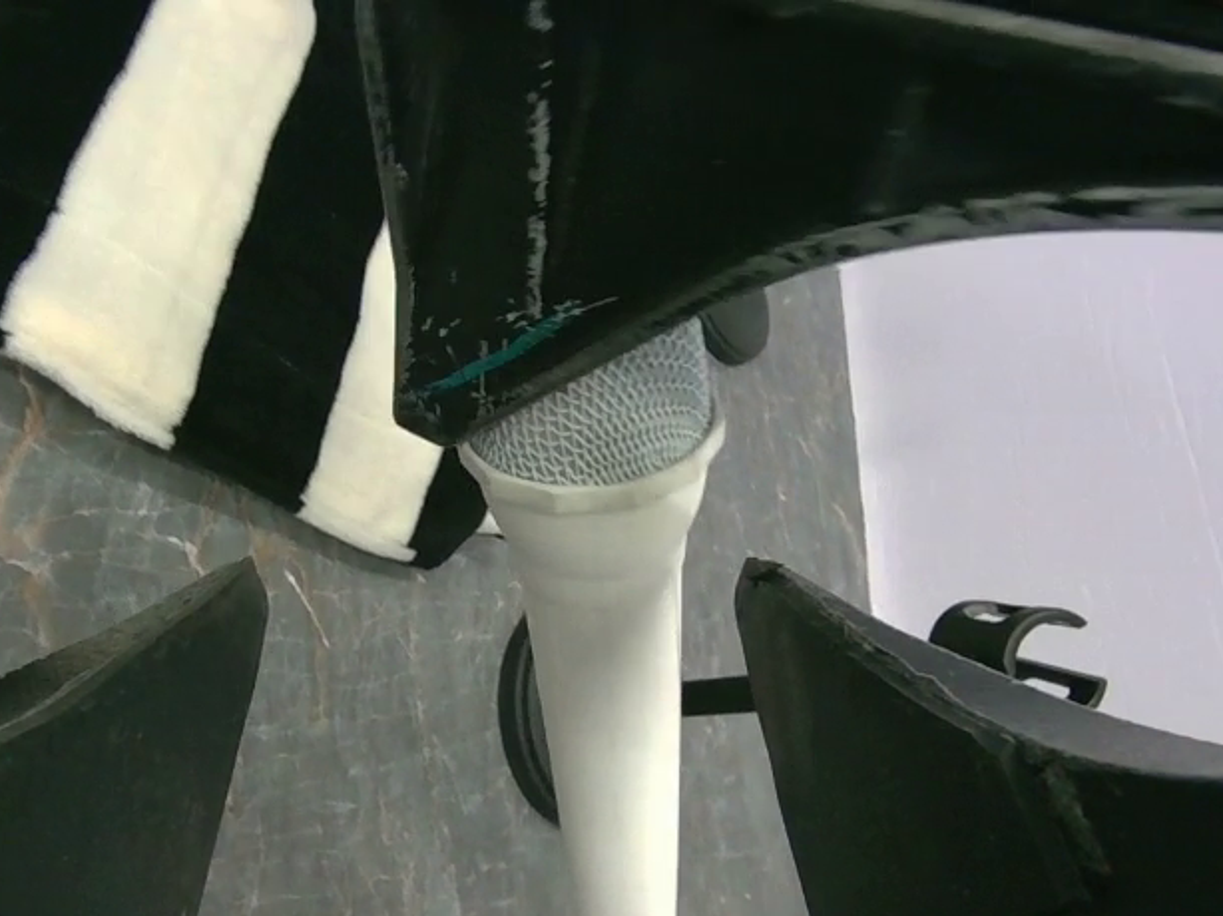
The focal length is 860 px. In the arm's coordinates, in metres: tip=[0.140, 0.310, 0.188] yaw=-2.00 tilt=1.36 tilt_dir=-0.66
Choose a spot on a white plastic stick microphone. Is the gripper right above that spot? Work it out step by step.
White plastic stick microphone: at (590, 466)
Spot straight below the gripper: (82, 678)
Offset right in the picture: about 0.001 m
Offset up in the picture: about 0.016 m
Picture right, in the arm's axes = (cos(yaw), sin(yaw)) = (cos(-2.00), sin(-2.00)) = (-0.416, -0.909)
Picture up, in the arm's axes = (-sin(yaw), cos(yaw)) = (0.909, -0.416)
Move = offset right * picture right + offset up * picture up = 0.001 * (-0.416, -0.909) + 0.016 * (0.909, -0.416) = (0.014, -0.008) m
Goal = tip + move = (0.140, 0.310) + (0.014, -0.008) = (0.154, 0.302) m
Distance to move = sqrt(0.014^2 + (-0.008)^2) = 0.016 m
Lined up (within 0.02 m)? 0.016 < 0.02, so yes
